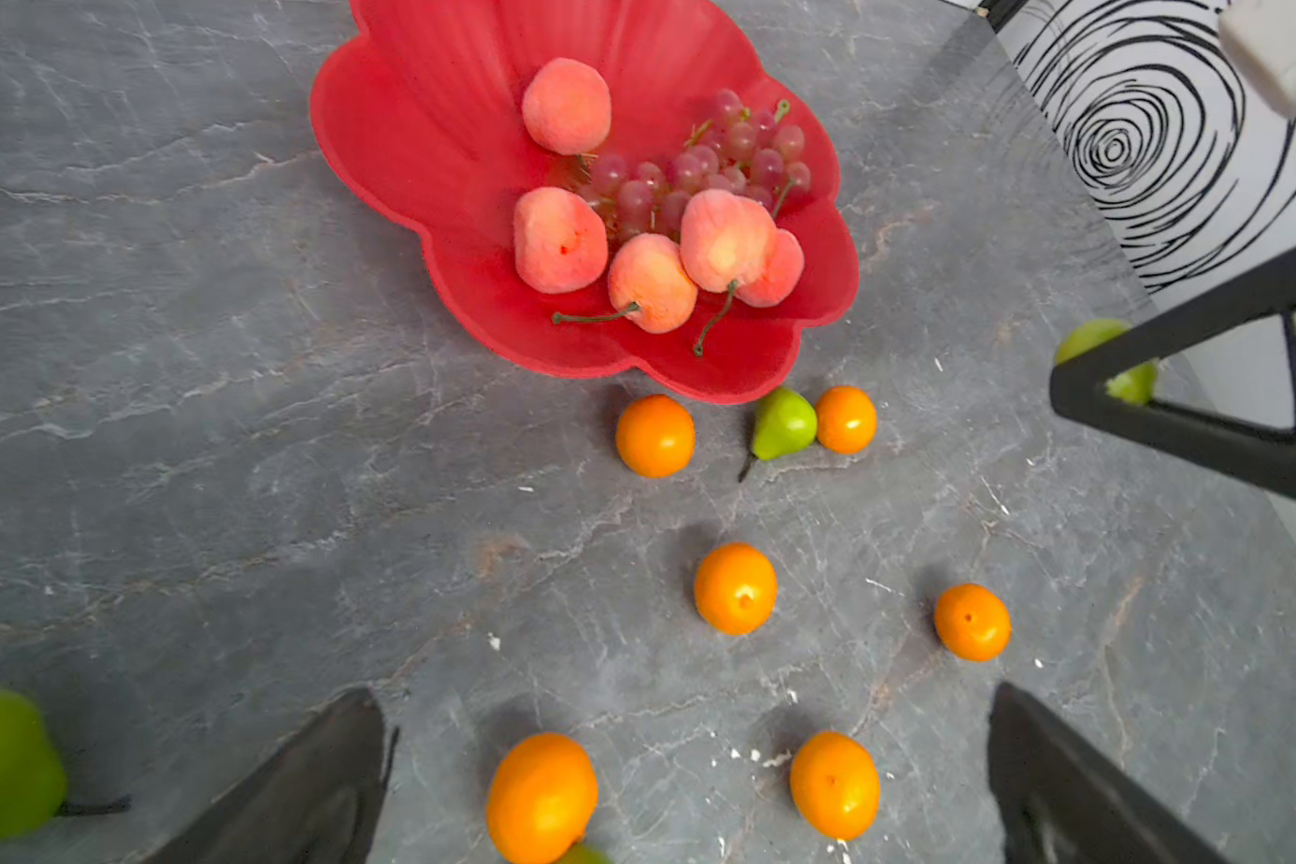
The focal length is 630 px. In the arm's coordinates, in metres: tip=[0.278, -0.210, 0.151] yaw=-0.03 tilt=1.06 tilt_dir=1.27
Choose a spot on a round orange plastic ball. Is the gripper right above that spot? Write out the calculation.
Round orange plastic ball: pixel (542, 799)
Going straight down, the gripper lands at: (486, 741)
Gap right in the picture ≈ 0.011 m
Gap up in the picture ≈ -0.015 m
Picture right, in the arm's axes = (cos(yaw), sin(yaw)) = (cos(-0.03), sin(-0.03)) = (1.000, -0.030)
Picture up, in the arm's axes = (-sin(yaw), cos(yaw)) = (0.030, 1.000)
Move = gap right * picture right + gap up * picture up = 0.011 * (1.000, -0.030) + (-0.015) * (0.030, 1.000) = (0.011, -0.015) m
New position = tip + move = (0.278, -0.210) + (0.011, -0.015) = (0.289, -0.225) m
Distance to move = sqrt(0.011^2 + (-0.015)^2) = 0.019 m
Lined up (within 0.02 m)? 0.019 < 0.02, so yes
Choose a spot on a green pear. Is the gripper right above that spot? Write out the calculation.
Green pear: pixel (785, 425)
Going straight down, the gripper lands at: (486, 741)
Gap right in the picture ≈ 0.111 m
Gap up in the picture ≈ 0.117 m
Picture right, in the arm's axes = (cos(yaw), sin(yaw)) = (cos(-0.03), sin(-0.03)) = (1.000, -0.030)
Picture up, in the arm's axes = (-sin(yaw), cos(yaw)) = (0.030, 1.000)
Move = gap right * picture right + gap up * picture up = 0.111 * (1.000, -0.030) + 0.117 * (0.030, 1.000) = (0.115, 0.114) m
New position = tip + move = (0.278, -0.210) + (0.115, 0.114) = (0.393, -0.096) m
Distance to move = sqrt(0.115^2 + 0.114^2) = 0.162 m
Lined up (within 0.02 m)? 0.162 >= 0.02, so no
